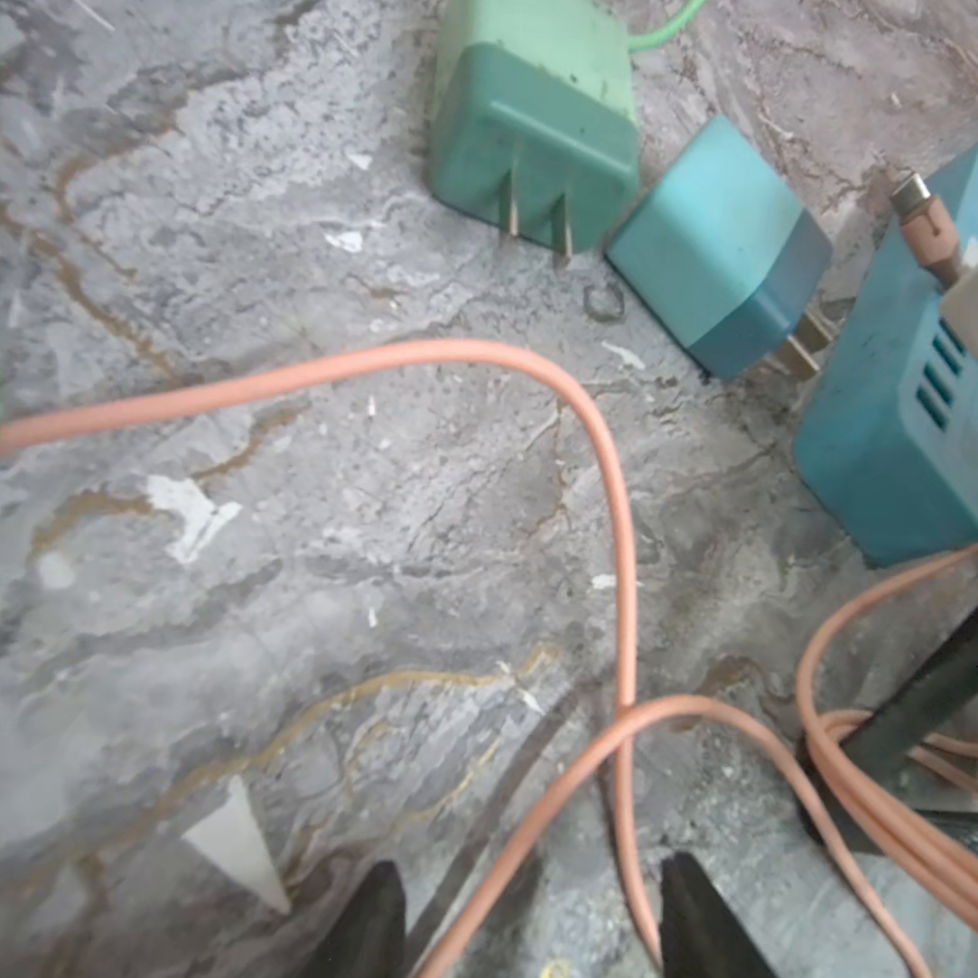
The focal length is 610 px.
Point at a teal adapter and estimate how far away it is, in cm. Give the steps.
Position in the image: (721, 248)
Edge pixels: (658, 183), (800, 337)
Size in pixels = √((800 - 658)² + (337 - 183)²) = 209 px
Real size ≈ 4.7 cm
Distance from the camera = focal length · real size / size in pixels = 610 · 4.7 / 209 = 13.7 cm
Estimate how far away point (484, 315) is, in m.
0.132
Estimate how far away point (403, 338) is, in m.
0.122
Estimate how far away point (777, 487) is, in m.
0.165
